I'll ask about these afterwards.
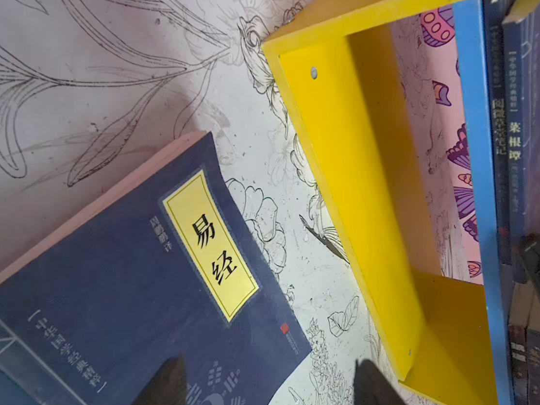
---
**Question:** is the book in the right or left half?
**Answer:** Left.

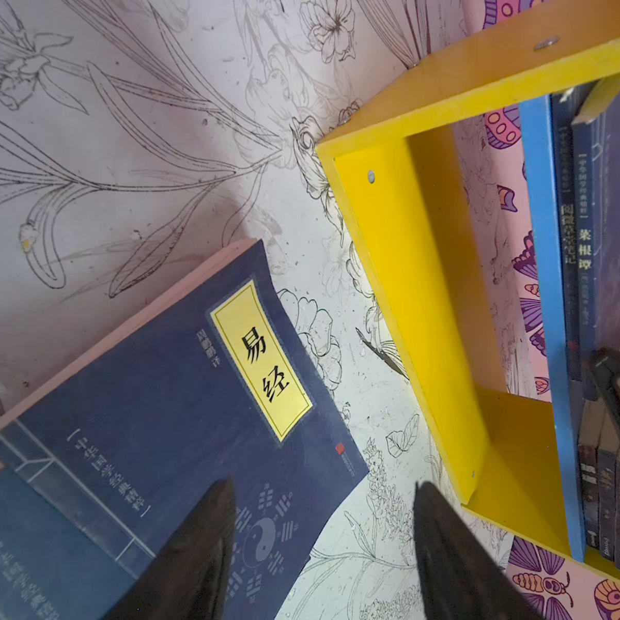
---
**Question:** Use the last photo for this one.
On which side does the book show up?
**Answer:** Left.

